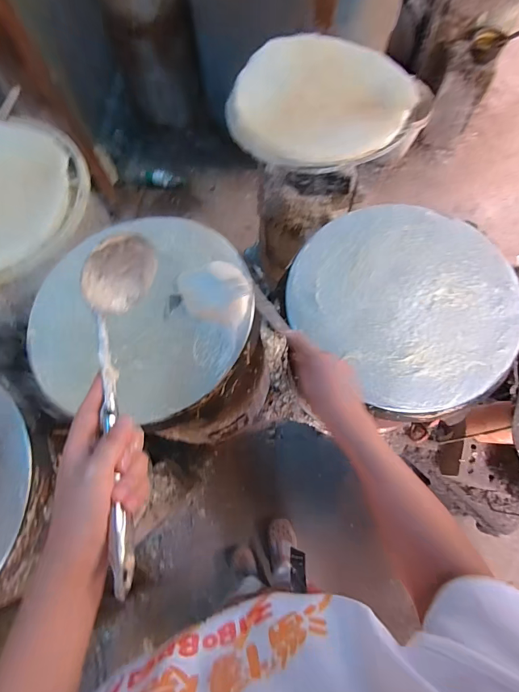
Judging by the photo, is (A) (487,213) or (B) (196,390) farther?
(A) (487,213)

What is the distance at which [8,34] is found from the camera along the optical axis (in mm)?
976

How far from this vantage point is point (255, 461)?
1.296 metres

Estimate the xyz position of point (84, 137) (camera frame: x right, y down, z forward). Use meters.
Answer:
(-0.680, -0.808, 1.358)

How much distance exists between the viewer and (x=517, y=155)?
1825 millimetres

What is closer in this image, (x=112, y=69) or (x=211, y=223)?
(x=211, y=223)

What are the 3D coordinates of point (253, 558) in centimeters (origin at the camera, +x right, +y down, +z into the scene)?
(-2.0, 71.9, 118.1)

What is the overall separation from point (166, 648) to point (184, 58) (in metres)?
2.066

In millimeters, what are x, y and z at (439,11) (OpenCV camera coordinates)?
(840, -1558, 1630)

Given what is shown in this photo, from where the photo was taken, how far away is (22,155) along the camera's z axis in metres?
0.655

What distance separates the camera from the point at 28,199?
64.3 cm

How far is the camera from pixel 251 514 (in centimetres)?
123.6

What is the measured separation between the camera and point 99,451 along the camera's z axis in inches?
11.67

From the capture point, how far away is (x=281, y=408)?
997mm

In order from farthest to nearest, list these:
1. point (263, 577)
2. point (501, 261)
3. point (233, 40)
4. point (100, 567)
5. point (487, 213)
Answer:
point (487, 213), point (233, 40), point (263, 577), point (501, 261), point (100, 567)

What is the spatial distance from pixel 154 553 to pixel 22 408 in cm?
93.5

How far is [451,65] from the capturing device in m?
1.559

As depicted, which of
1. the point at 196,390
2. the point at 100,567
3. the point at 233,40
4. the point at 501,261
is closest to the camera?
the point at 100,567

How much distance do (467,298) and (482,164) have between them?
162.8 centimetres

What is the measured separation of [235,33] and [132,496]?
181.4 centimetres

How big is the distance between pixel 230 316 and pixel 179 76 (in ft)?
5.518

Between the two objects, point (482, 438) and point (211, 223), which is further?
point (211, 223)

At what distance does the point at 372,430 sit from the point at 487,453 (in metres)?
0.691
